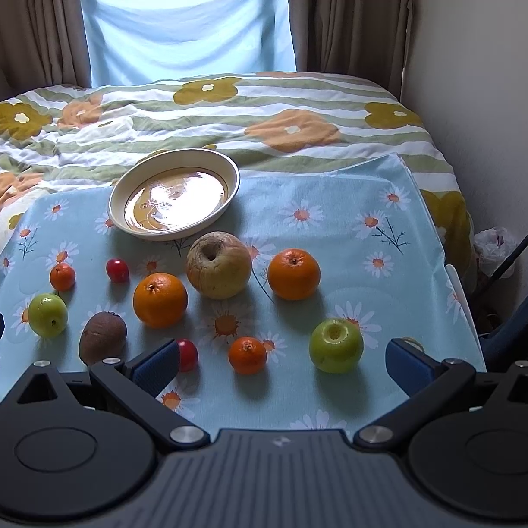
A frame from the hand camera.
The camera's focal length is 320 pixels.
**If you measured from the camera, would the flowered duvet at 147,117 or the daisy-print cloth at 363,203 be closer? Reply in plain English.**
Between the flowered duvet at 147,117 and the daisy-print cloth at 363,203, the one closer to the camera is the daisy-print cloth.

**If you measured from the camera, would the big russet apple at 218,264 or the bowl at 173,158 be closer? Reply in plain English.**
Between the big russet apple at 218,264 and the bowl at 173,158, the one closer to the camera is the big russet apple.

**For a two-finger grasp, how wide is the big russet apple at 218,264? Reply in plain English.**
The real width of the big russet apple at 218,264 is roughly 7.0cm.

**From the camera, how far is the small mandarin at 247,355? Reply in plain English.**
The camera sees the small mandarin at 247,355 at a depth of 29.2cm.

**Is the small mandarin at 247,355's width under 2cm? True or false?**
false

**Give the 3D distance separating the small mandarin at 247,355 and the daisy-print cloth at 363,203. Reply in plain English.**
The Euclidean distance from the small mandarin at 247,355 to the daisy-print cloth at 363,203 measures 28.9cm.

